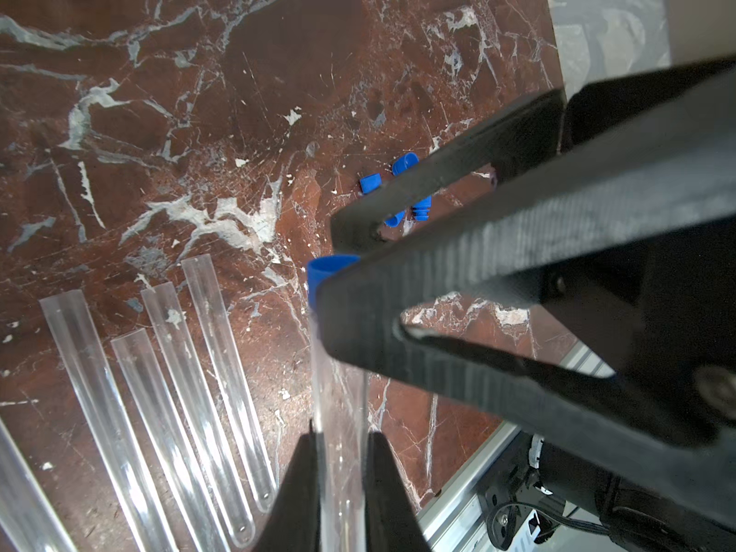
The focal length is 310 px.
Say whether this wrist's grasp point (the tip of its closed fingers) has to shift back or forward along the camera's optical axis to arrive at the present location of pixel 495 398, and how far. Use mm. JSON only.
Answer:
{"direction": "back", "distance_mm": 36}

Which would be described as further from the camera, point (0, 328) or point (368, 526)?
point (0, 328)

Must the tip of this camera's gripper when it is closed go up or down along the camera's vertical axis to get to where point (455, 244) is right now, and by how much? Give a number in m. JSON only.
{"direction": "up", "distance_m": 0.055}

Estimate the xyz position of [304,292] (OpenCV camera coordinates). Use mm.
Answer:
(-44, 11, 211)

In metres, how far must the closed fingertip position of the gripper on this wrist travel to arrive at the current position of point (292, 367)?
0.117

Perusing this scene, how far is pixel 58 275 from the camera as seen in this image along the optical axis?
138 millimetres

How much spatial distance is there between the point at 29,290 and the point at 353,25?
10.31 inches

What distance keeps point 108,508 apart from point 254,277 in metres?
0.132

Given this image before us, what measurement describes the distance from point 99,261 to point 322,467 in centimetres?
15.2

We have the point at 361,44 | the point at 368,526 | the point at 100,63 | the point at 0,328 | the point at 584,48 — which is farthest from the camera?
the point at 584,48

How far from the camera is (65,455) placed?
0.137 m

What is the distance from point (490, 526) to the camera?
0.304 metres

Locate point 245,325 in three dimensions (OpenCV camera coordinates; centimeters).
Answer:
(-7.6, 2.9, 18.7)

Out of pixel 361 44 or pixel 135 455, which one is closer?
pixel 135 455

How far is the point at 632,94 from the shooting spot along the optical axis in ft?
0.255

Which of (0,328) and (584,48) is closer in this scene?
(0,328)

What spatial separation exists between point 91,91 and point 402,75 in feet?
0.728

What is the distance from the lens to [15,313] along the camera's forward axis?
0.423ft

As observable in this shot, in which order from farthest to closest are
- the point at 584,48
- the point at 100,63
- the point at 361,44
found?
the point at 584,48
the point at 361,44
the point at 100,63

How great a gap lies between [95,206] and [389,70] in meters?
0.231

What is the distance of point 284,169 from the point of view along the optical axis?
20.5cm

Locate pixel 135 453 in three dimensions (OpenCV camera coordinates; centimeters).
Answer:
(-12.2, 8.7, 15.3)

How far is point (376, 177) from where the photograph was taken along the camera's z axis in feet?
0.757

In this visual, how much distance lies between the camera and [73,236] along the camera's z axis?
14.1 cm

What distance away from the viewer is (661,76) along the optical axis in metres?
0.070

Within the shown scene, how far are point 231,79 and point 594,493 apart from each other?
42.6 cm

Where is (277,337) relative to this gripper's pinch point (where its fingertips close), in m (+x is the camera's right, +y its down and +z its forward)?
(-0.052, -0.012, 0.104)
